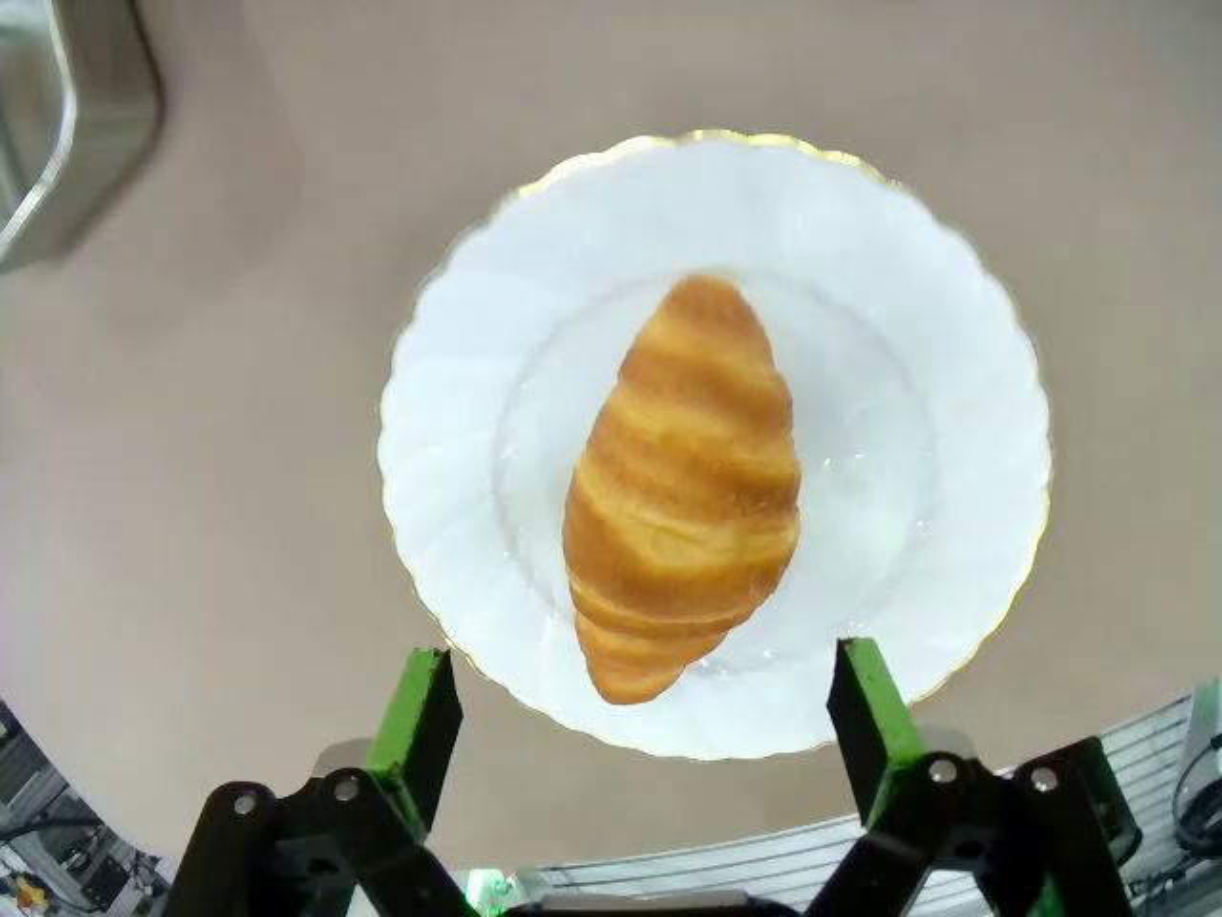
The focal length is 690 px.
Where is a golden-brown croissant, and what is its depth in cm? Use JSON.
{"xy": [686, 488], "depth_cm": 17.8}
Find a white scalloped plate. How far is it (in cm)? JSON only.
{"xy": [898, 383], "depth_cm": 19.2}
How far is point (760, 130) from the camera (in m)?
0.178
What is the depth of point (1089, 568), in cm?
21.6
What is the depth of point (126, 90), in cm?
16.9
